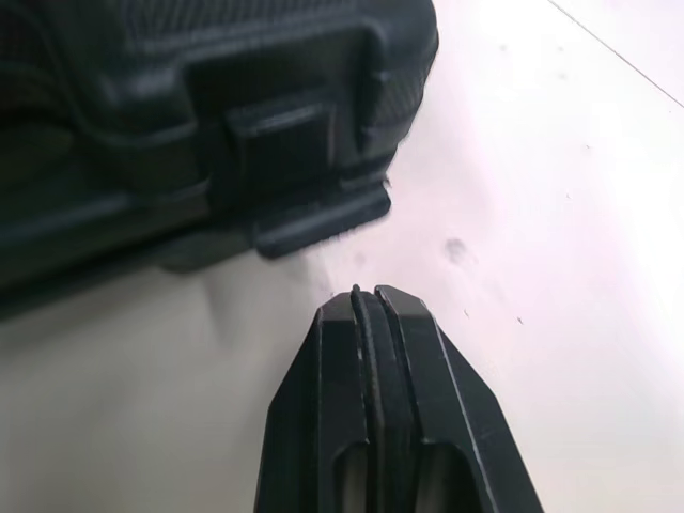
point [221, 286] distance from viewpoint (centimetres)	11.6
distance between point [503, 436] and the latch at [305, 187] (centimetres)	5.2
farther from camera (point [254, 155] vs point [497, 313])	point [497, 313]
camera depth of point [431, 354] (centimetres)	6.7
